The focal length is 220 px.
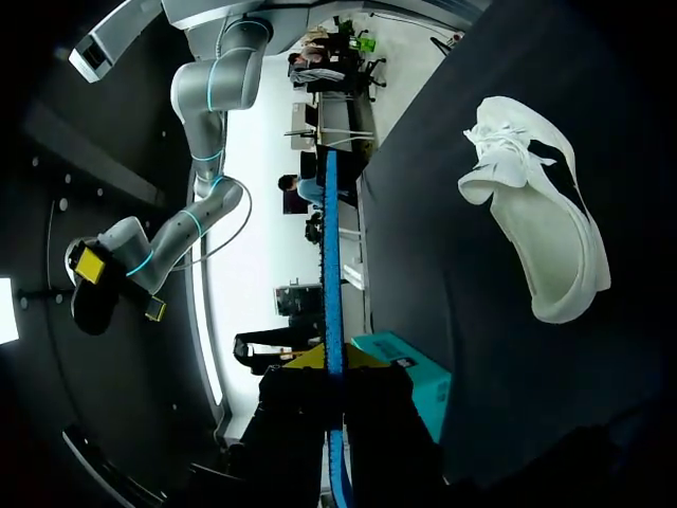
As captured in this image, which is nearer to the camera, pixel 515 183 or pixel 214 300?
pixel 515 183

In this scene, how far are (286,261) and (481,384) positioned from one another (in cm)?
301.9

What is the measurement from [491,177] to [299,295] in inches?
107.08

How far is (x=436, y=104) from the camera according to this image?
365 millimetres

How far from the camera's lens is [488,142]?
178mm

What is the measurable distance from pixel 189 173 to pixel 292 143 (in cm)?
165.8

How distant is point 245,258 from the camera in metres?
3.059

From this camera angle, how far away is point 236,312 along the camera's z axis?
3.015m

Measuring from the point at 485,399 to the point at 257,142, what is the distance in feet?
12.736

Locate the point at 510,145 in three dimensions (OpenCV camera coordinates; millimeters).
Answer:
(174, -114, 151)

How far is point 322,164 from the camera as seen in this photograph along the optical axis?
1.973m

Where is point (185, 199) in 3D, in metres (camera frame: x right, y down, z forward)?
(-2.159, -0.858, 2.588)

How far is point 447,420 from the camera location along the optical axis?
1.193 ft

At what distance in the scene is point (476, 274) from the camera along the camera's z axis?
0.334m

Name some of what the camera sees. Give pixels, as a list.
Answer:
- insole [334, 275]

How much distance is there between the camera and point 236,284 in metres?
3.028

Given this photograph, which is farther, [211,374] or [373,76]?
[211,374]
